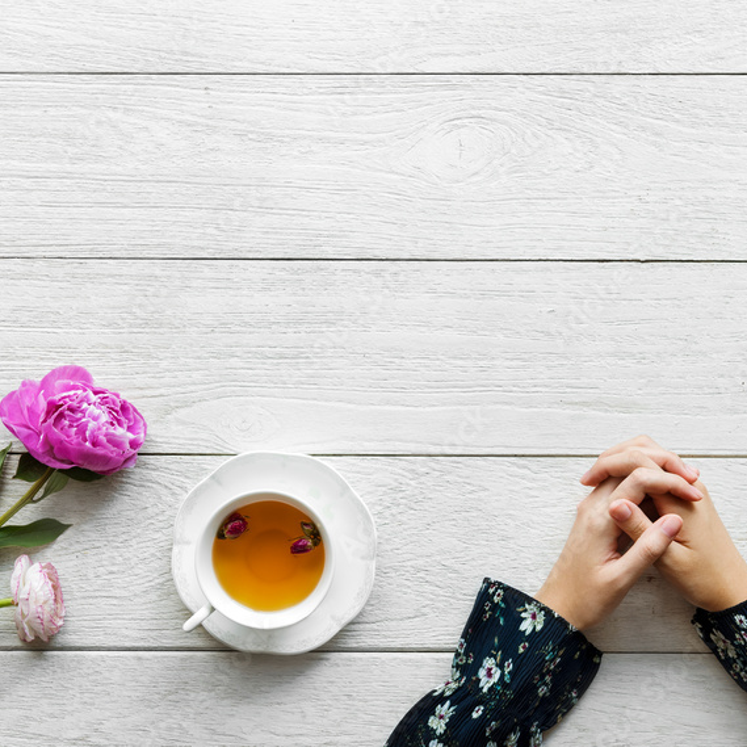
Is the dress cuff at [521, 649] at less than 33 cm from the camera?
Nope

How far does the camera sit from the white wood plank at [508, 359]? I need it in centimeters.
Approximately 83.6 cm

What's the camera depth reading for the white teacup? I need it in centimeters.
Approximately 79.4 cm

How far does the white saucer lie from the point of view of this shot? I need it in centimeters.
Approximately 81.3 cm

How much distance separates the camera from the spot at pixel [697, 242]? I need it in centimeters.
Approximately 83.9 cm

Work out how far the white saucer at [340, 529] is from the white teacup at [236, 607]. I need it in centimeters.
Approximately 9.0 cm

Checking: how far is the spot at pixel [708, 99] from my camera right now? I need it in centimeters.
Approximately 84.0 cm

